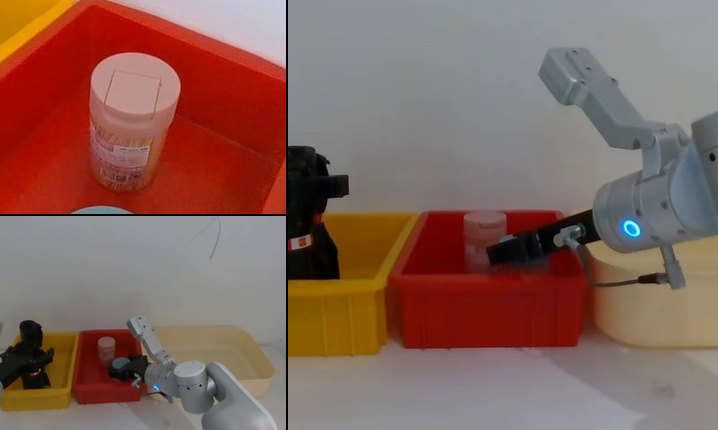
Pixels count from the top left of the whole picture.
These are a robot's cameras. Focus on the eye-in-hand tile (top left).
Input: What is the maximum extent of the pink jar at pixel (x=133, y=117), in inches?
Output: It measures roughly 3.4 in.
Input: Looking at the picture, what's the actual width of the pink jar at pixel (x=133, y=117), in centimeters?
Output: It's about 4.7 cm across.
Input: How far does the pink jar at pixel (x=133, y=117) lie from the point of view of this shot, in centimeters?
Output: 20.6 cm or so.
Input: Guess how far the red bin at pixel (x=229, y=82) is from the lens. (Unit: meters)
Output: 0.264 m, roughly.
